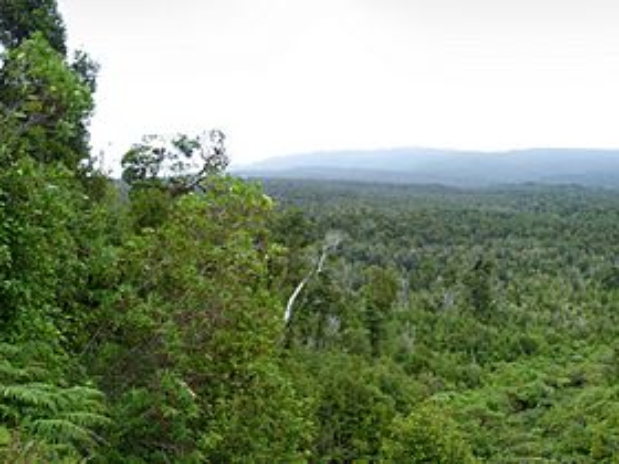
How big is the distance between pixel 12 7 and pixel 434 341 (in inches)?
1995

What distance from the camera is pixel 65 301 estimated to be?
45.0 ft

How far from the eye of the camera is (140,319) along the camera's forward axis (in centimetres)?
1368

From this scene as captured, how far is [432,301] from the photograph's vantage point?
79.7 metres

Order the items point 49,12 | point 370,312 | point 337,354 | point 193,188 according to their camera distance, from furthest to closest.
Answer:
point 370,312 > point 337,354 > point 49,12 > point 193,188

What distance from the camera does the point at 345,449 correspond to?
3685cm

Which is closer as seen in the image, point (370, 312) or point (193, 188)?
point (193, 188)

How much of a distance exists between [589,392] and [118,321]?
179 feet

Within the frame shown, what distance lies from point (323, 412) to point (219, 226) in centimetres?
2133

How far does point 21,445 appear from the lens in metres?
9.22

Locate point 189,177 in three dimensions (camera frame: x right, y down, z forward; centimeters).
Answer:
(-219, -96, 1964)

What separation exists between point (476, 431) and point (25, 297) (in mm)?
46328

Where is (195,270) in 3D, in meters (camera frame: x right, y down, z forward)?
(-1.57, 0.52, 14.90)

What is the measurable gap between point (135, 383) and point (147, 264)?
1822 millimetres

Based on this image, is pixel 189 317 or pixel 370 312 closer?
pixel 189 317

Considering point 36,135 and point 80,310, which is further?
point 36,135

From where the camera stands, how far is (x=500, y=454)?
54.1 m

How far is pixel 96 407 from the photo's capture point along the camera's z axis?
1113cm

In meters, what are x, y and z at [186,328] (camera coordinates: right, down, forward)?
(-1.63, 1.25, 14.36)

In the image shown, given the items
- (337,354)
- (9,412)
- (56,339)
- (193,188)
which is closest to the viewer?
(9,412)

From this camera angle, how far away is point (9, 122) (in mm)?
13408

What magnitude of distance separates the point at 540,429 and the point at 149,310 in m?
48.6

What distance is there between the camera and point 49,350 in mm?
11569
